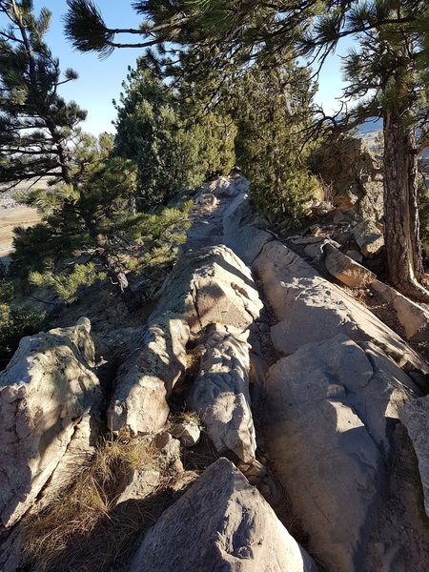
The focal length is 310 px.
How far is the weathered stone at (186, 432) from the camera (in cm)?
345.1
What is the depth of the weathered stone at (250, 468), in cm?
325.8
